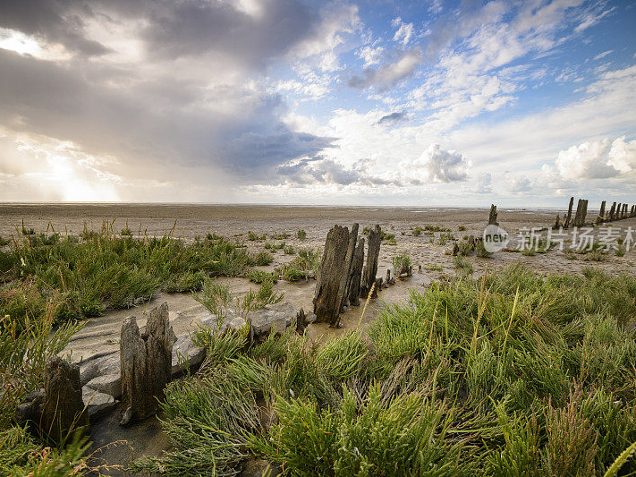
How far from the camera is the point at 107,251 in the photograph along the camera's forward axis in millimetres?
5631

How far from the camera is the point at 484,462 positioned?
66.6 inches

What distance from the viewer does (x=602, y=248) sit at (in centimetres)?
1174

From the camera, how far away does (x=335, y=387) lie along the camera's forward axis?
8.26 ft

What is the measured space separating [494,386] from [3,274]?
800 centimetres

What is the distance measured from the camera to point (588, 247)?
467 inches

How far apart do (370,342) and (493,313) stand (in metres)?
1.48

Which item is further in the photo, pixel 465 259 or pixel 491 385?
pixel 465 259

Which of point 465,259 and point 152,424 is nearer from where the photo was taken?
point 152,424

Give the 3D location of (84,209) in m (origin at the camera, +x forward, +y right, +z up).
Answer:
(41.99, -33.91, 4.10)

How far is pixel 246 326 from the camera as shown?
3092 mm

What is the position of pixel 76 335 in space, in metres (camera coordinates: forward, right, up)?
(3.54, -2.96, -1.19)

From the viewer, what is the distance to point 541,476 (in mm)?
1456

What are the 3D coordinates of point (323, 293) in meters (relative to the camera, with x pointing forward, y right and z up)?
(4.40, 0.09, -0.87)

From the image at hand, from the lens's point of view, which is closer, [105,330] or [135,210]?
[105,330]

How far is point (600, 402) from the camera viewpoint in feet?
6.11

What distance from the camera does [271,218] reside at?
30.6 metres

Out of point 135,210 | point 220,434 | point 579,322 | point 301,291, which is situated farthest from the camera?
point 135,210

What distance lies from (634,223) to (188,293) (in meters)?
38.9

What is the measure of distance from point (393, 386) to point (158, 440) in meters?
1.84

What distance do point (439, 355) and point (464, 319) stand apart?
918mm

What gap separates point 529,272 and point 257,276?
5767mm

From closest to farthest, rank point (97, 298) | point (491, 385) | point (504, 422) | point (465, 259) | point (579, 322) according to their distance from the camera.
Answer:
point (504, 422) → point (491, 385) → point (579, 322) → point (97, 298) → point (465, 259)
